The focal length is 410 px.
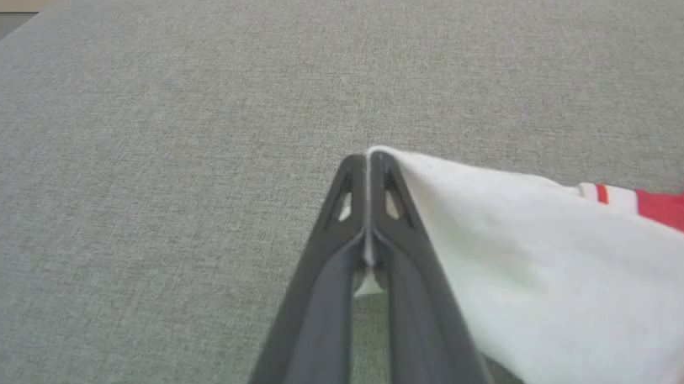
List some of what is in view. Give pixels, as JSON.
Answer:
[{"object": "white sleeve", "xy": [572, 270]}]

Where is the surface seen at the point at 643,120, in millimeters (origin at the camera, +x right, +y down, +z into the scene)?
(143, -34, 189)

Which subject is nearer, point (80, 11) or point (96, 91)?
point (96, 91)

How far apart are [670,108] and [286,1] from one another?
0.831ft

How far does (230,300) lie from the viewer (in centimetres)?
16.5

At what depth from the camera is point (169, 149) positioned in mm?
214

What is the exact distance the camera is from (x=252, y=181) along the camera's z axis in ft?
0.64

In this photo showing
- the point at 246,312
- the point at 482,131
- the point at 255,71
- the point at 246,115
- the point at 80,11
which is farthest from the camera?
the point at 80,11

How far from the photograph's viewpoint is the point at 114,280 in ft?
0.57

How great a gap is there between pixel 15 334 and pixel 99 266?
0.122 feet

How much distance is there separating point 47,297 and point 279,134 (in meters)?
0.12

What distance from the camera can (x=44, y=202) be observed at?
20.2 cm

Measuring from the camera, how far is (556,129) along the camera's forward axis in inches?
7.54

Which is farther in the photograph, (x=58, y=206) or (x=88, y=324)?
(x=58, y=206)

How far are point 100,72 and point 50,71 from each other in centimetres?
4.4

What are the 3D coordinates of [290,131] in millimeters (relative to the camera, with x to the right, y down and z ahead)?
(-27, -31, 211)

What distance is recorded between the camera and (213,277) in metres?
0.17

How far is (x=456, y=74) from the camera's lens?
0.729 ft
